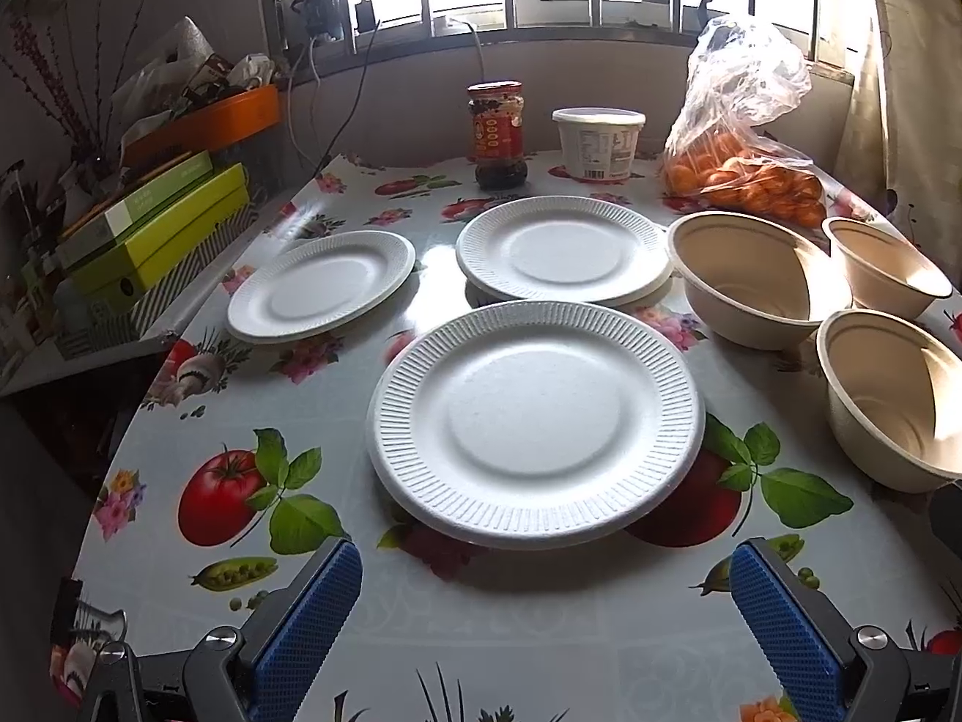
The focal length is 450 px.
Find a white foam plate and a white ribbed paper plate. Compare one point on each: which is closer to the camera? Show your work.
White foam plate: pixel (530, 423), depth: about 23.5 cm
White ribbed paper plate: pixel (534, 248), depth: about 36.1 cm
Compare the depths: 23.5 < 36.1
Closer: white foam plate
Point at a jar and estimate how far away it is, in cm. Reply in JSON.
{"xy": [497, 102], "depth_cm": 42.7}
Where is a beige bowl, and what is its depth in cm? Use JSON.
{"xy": [762, 284], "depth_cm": 30.3}
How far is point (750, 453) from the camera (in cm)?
21.5
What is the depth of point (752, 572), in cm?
9.5
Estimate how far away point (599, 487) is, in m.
0.202
